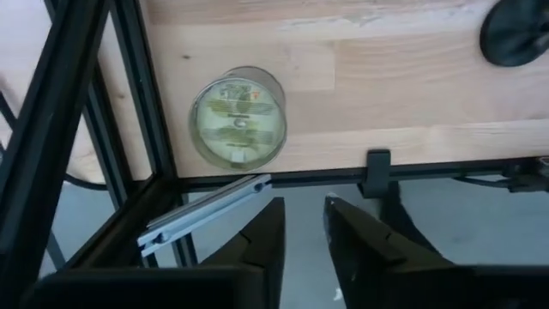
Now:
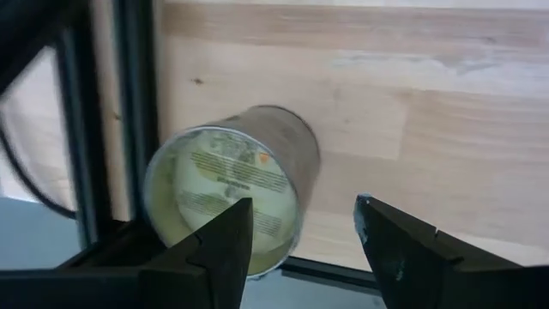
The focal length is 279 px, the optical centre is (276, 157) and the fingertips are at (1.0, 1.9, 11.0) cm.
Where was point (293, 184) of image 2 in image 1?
[279, 106]
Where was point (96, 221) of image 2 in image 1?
[122, 182]
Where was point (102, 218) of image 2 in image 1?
[126, 179]
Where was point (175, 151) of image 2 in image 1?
[197, 102]
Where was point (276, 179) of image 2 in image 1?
[265, 107]
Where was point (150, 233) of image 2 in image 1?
[173, 178]
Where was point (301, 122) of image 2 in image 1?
[268, 74]
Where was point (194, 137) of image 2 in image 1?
[207, 91]
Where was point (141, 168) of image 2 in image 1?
[155, 130]
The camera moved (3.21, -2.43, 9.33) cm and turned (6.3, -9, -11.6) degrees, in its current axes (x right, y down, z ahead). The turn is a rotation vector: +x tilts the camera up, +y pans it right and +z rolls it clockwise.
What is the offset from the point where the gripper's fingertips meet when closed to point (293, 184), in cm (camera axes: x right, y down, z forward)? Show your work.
Match in image 1: (279, 106)
Lens distortion: small
Corrected for the turn = (279, 106) rotated by (-6.3, 9, 11.6) degrees = (330, 143)
Shift in y = 143 - 184 = -41 px
Pixels from centre = 143 - 157 = -14 px
Depth = (focal length · move down - pixels from centre · move ahead) / shift = (279 · (-2.43) - (-14) · 9.33) / (-41) = (-677.97 - (-130.62)) / (-41) = -547.35 / (-41) = 13.4 cm
Right of the camera = (x - centre x) · depth / focal length = (293 - 276) · 13.4 / 279 = 0.8 cm
Down from the camera = (y - centre y) · depth / focal length = (184 - 157) · 13.4 / 279 = 1.3 cm
Offset = (right, down, depth) - fingertips = (0.8, 1.3, 13.4) - (1.0, 1.9, 11.0) = (-0.2, -0.6, 2.4) cm
Between the fingers? no
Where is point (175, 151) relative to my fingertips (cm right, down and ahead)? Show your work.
Match in image 1: (197, 102)
Lens distortion: small
Corrected for the turn = (197, 102) rotated by (-6.3, 9, 11.6) degrees = (252, 125)
Shift in x = 252 - 175 = 77 px
Pixels from centre = 252 - 276 = -24 px
Depth = (focal length · move right - pixels from centre · move ahead) / shift = (279 · 3.21 - (-24) · 9.33) / 77 = (895.59 - (-223.92)) / 77 = 1119.51 / 77 = 14.5 cm
Right of the camera = (x - centre x) · depth / focal length = (175 - 276) · 14.5 / 279 = -5.2 cm
Down from the camera = (y - centre y) · depth / focal length = (151 - 157) · 14.5 / 279 = -0.3 cm
Offset = (right, down, depth) - fingertips = (-5.2, -0.3, 14.5) - (1.0, 1.9, 11.0) = (-6.2, -2.2, 3.5) cm
Between the fingers? no
